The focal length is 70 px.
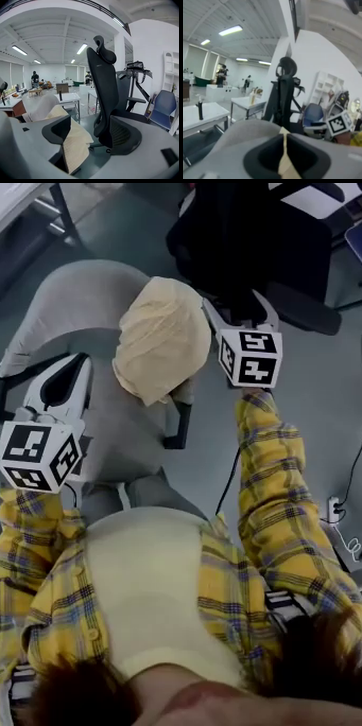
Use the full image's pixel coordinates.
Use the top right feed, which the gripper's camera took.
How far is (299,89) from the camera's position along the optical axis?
46.75 inches

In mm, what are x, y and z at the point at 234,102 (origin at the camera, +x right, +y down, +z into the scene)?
(-740, 225, 1283)

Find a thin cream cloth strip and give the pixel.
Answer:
[288,175]

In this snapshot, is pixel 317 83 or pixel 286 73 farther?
pixel 317 83

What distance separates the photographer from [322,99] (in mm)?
2047

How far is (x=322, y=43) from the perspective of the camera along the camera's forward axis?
217.9 cm

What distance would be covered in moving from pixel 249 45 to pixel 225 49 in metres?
2.372

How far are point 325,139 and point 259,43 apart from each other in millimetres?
3292

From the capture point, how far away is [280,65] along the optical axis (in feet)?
2.028

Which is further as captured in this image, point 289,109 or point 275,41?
point 275,41

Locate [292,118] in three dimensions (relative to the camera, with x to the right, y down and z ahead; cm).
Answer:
(37.7, 55.4, 122.9)

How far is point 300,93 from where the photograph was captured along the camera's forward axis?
3.833 feet

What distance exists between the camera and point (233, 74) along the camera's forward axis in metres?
5.984

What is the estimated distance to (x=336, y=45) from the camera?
3.650 m

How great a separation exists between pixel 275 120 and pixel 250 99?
0.731 metres

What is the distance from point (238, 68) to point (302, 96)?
6131mm

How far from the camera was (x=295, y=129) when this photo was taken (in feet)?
2.851

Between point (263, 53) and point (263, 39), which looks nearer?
point (263, 39)
